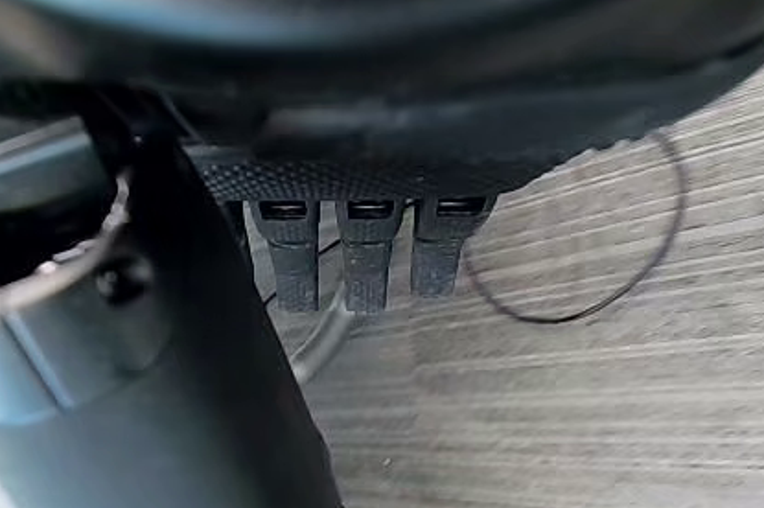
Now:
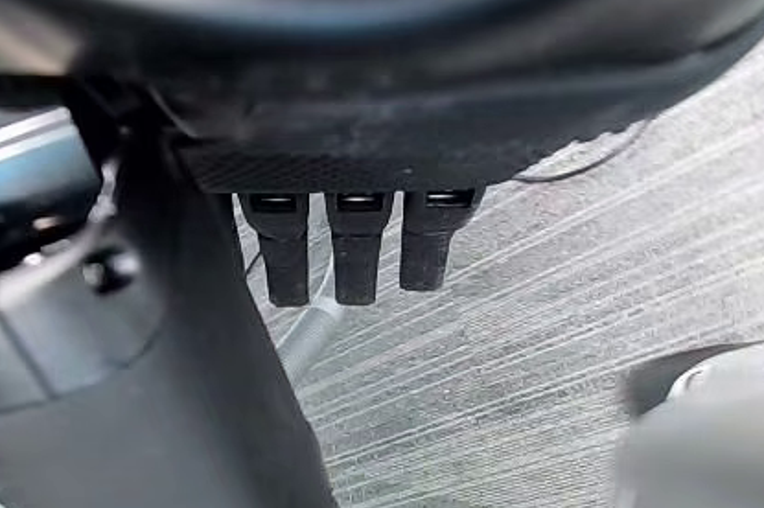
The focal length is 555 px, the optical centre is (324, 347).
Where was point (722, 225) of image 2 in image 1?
[641, 411]
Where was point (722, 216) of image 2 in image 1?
[644, 403]
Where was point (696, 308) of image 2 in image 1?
[593, 473]
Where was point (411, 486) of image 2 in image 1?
out of view
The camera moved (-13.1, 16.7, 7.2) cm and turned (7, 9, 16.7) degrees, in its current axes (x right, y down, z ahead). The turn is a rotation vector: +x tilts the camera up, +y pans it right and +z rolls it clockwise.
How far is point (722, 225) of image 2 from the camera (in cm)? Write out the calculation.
In image 1: (641, 411)
Lens distortion: small
With the camera's turn undone = (641, 411) rotated by (-7, -9, -16.7) degrees = (552, 396)
Disparity in y = 396 - 225 = 171 px
Pixels from centre = 396 - 347 = 49 px
Depth = (focal length * move down - pixels from centre * move ahead) / disparity = (555 * 16.7 - 49 * 7.2) / 171 = (9268.5 - 352.8) / 171 = 8915.7 / 171 = 52.1 cm
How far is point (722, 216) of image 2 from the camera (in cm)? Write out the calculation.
In image 1: (644, 403)
Lens distortion: small
With the camera's turn undone = (644, 403) rotated by (-7, -9, -16.7) degrees = (552, 388)
Disparity in y = 388 - 216 = 172 px
Pixels from centre = 388 - 347 = 41 px
Depth = (focal length * move down - pixels from centre * move ahead) / disparity = (555 * 16.7 - 41 * 7.2) / 172 = (9268.5 - 295.2) / 172 = 8973.3 / 172 = 52.2 cm
